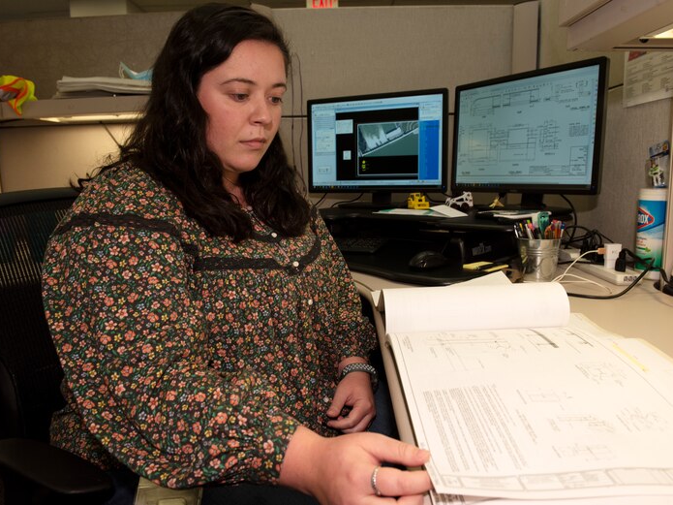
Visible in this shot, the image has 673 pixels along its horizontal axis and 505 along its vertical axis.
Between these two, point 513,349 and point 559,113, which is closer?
point 513,349

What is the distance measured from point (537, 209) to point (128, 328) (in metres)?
1.01

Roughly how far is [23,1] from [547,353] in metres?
5.69

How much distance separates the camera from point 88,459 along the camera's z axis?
2.32 feet

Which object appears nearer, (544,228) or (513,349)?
(513,349)

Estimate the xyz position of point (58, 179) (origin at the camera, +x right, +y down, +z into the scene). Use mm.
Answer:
(-1041, -272, 1889)

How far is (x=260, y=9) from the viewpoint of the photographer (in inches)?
63.9

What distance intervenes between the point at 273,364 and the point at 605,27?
718 mm

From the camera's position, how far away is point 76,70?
1.84 m

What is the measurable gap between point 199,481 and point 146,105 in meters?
0.60

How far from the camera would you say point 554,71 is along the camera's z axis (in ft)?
3.93

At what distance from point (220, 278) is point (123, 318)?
0.18 m

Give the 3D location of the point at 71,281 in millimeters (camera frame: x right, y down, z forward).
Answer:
(-313, 34, 595)

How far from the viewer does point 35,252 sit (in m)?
0.80

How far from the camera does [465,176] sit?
148cm

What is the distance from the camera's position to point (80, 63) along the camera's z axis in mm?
1838

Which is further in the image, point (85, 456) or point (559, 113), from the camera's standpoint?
point (559, 113)

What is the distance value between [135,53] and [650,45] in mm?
1657

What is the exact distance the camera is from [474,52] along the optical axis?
1.70 meters

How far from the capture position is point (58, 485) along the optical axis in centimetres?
52

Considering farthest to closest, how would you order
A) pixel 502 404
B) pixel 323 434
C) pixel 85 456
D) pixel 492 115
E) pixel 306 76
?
pixel 306 76 → pixel 492 115 → pixel 323 434 → pixel 85 456 → pixel 502 404

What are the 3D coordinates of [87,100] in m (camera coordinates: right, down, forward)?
(-0.76, -0.46, 1.54)

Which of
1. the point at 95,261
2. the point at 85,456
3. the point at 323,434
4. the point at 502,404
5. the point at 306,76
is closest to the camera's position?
the point at 502,404
